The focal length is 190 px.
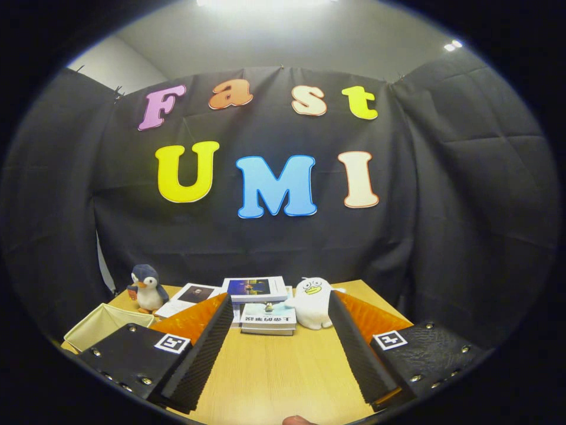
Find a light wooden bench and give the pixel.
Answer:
(274,372)

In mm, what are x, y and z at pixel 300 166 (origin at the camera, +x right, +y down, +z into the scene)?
(82, -249, 882)

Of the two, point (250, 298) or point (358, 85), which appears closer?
point (250, 298)

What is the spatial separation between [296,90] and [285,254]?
100.0 cm

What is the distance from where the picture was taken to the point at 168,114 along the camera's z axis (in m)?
0.804

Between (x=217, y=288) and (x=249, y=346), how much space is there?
0.320 metres

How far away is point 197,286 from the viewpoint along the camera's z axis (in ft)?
2.241

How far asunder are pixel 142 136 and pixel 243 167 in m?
0.658

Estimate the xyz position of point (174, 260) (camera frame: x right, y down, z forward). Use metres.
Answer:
(-0.563, 0.281, 0.862)

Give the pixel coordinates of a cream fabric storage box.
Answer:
(103, 327)

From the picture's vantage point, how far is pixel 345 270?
92.7 centimetres

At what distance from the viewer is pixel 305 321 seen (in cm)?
51.5

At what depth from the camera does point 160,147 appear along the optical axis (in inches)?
32.10

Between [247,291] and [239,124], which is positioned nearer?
[247,291]

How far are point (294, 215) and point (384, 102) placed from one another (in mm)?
942

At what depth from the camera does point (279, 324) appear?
46.7 cm

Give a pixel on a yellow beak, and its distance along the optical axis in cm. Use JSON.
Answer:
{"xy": [313, 290], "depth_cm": 55.2}

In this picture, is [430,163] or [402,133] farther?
[402,133]

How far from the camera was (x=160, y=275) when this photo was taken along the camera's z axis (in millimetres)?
849

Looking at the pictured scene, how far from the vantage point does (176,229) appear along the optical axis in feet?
2.815
